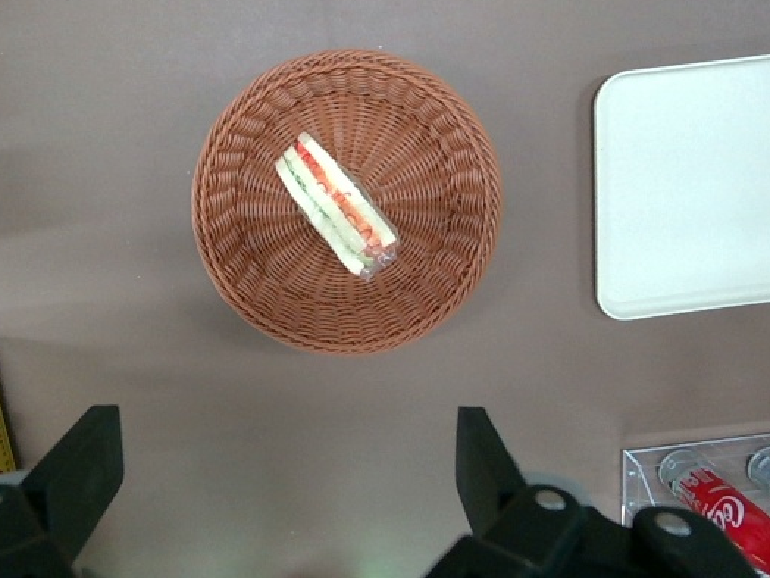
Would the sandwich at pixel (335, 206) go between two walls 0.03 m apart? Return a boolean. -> false
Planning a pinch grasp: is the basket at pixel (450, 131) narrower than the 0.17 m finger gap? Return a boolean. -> false
